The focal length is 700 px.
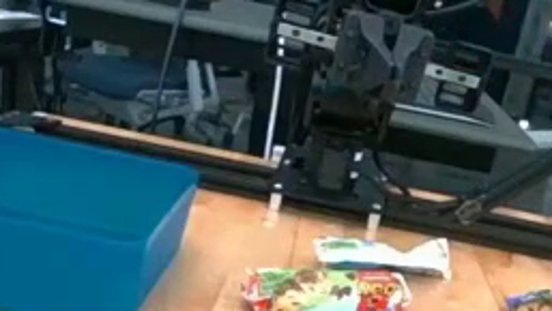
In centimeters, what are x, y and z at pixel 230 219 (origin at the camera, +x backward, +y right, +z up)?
(-68.8, -4.4, -6.5)

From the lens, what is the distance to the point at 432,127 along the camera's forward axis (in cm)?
106.6

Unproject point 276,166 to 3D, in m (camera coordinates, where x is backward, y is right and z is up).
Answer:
(-0.855, 0.001, -0.015)

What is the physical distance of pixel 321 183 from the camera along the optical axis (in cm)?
75.9

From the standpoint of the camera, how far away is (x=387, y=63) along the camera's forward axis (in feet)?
1.776

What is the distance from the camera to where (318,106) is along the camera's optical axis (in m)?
0.729

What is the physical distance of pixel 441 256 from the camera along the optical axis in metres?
0.645

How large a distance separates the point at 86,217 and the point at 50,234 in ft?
0.597

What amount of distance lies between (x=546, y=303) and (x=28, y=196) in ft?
1.484

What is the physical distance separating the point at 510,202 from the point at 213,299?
0.451m

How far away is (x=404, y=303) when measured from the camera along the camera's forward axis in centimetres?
54.1

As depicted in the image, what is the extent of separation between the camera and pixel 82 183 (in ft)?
1.987

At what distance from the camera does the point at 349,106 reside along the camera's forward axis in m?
0.720

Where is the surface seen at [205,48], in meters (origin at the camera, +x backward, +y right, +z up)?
(-1.069, -0.103, 0.155)

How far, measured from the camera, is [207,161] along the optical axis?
81.9 centimetres
